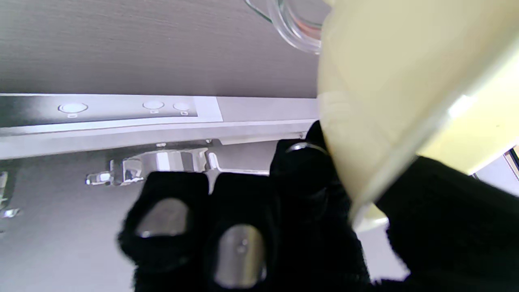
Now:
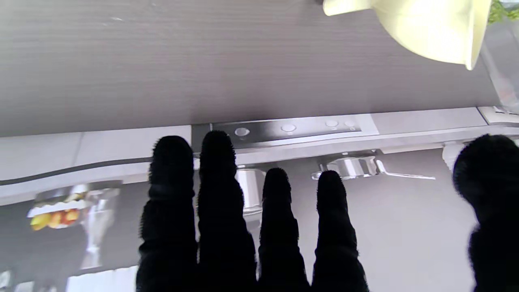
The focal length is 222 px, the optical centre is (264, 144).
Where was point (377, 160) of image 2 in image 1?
[210, 153]
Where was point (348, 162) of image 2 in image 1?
[162, 156]
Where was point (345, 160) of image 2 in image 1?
[158, 154]
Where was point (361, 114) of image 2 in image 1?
[202, 97]
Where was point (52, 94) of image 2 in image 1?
out of view
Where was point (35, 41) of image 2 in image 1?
out of view
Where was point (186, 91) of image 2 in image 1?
out of view
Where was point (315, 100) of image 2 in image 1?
[88, 56]
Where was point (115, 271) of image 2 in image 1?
out of view
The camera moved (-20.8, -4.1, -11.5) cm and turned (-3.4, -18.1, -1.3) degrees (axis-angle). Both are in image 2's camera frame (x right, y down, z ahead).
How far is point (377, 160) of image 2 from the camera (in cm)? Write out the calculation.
In image 1: (210, 153)
Lens distortion: small
With the camera's turn undone = (210, 153) rotated by (3.4, 18.1, 1.3) degrees = (281, 139)
Parallax in x = 281 − 377 = -96 px
Pixels from centre = 281 − 264 = 17 px
Depth = (focal length × move right − pixels from centre × move ahead) / parallax = (222 × (-20.8) − 17 × (-11.5)) / (-96) = (-4617.6 − (-195.5)) / (-96) = -4422.1 / (-96) = 46.1 cm
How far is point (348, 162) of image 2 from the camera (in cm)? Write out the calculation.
In image 1: (162, 156)
Lens distortion: small
With the camera's turn undone = (162, 156) rotated by (3.4, 18.1, 1.3) degrees = (238, 141)
Parallax in x = 238 − 348 = -110 px
Pixels from centre = 238 − 264 = -26 px
Depth = (focal length × move right − pixels from centre × move ahead) / parallax = (222 × (-20.8) − (-26) × (-11.5)) / (-110) = (-4617.6 − 299) / (-110) = -4916.6 / (-110) = 44.7 cm
